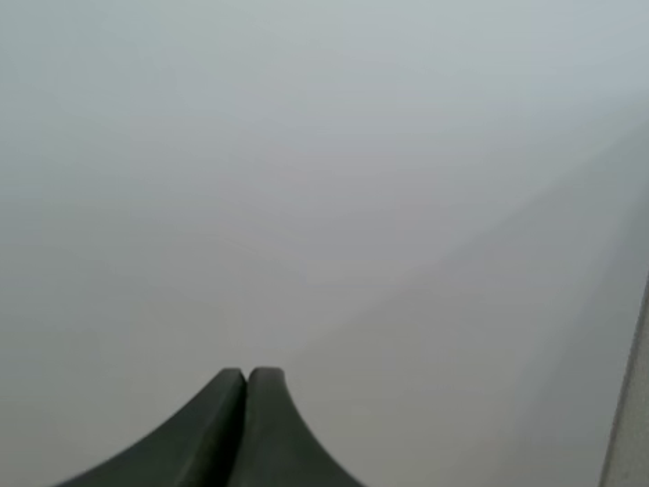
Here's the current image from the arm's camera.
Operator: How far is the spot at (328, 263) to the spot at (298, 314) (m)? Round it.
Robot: Close to 0.06 m.
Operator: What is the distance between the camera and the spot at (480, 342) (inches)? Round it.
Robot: About 21 in from the camera.
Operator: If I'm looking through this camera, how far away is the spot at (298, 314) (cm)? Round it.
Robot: About 49 cm.
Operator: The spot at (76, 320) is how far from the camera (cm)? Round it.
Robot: 47 cm from the camera.
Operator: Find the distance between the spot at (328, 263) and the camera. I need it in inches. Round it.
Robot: About 19 in.
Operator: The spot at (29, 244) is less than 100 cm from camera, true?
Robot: yep
